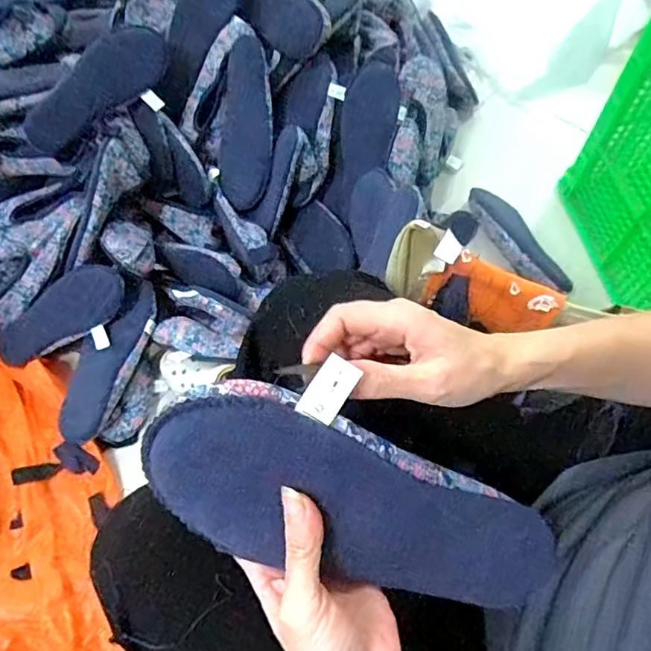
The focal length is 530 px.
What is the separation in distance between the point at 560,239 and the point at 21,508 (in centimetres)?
107.9

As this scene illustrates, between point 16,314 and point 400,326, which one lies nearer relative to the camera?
point 400,326

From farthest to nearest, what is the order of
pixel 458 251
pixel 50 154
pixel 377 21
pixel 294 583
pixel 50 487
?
pixel 377 21, pixel 50 154, pixel 50 487, pixel 458 251, pixel 294 583

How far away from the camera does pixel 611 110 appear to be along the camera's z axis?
0.86 meters

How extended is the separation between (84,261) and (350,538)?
2.268 feet

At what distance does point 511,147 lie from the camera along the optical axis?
1.15m

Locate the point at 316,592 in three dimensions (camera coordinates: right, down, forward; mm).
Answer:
(-4, 137, 274)

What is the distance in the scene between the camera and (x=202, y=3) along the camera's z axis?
91.1 centimetres

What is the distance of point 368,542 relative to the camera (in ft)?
0.99

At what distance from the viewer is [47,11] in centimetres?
89.6

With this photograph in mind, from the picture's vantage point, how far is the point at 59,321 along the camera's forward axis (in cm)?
84.7

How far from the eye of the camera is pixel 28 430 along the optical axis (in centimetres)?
84.9

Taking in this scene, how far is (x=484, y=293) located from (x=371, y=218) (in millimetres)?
389

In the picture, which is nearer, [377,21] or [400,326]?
[400,326]

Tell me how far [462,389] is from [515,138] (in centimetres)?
100.1

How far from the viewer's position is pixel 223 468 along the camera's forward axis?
278mm

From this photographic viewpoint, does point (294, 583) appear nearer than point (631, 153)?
Yes

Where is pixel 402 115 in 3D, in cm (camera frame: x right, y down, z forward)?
(13.0, -35.5, 90.1)

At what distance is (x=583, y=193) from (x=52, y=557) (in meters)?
1.04

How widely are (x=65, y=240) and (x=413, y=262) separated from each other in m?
0.59

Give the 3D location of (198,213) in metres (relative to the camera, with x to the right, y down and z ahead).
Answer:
(-0.222, -0.196, 0.932)

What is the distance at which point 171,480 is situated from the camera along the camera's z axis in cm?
27.7

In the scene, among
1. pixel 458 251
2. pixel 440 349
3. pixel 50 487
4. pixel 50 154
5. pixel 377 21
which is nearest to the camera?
pixel 440 349
